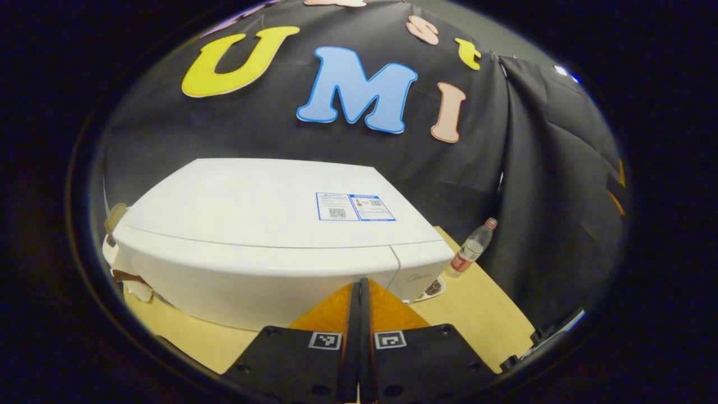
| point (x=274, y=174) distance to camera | 9.4 inches |
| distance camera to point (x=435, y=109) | 21.6 inches |
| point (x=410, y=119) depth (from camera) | 21.5 inches |
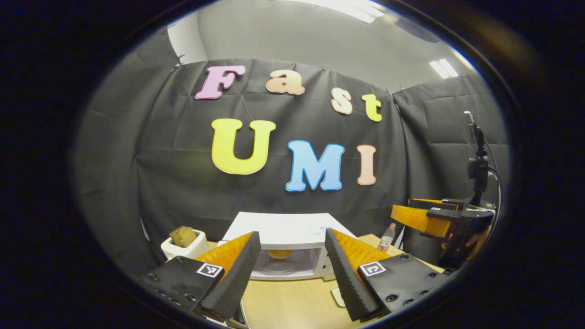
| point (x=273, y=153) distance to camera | 30.6 inches |
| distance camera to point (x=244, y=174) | 28.8 inches |
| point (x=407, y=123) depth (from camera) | 37.4 inches |
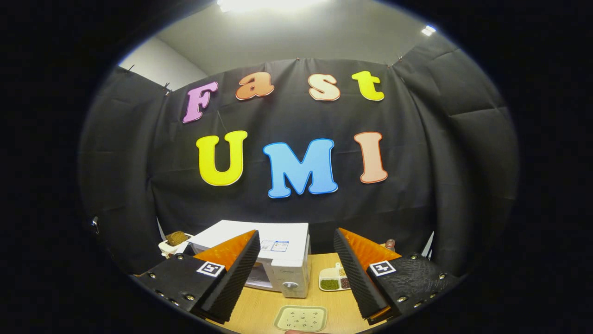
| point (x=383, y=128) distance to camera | 25.5 inches |
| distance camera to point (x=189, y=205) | 27.2 inches |
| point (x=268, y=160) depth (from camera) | 26.9 inches |
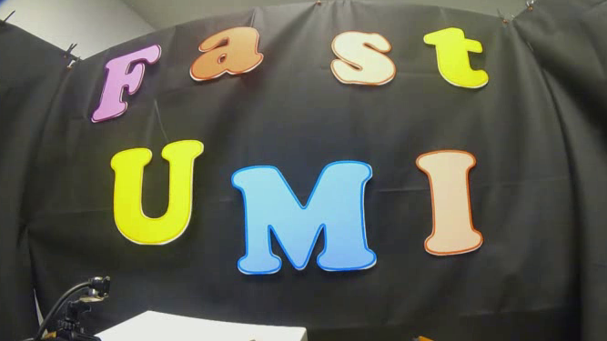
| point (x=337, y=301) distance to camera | 23.5 inches |
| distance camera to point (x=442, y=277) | 22.5 inches |
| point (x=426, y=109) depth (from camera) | 26.9 inches |
